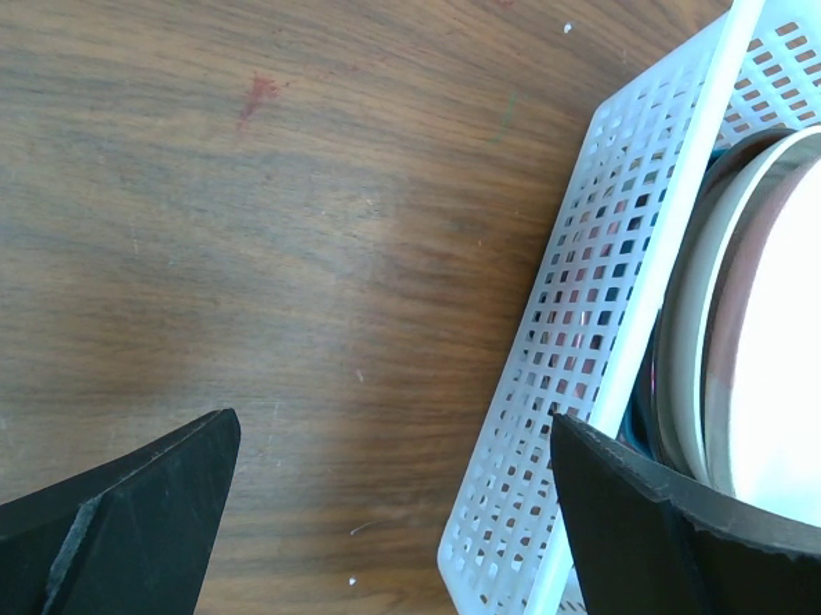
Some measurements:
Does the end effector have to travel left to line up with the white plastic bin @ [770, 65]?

no

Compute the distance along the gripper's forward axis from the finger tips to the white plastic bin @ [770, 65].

18.8 cm

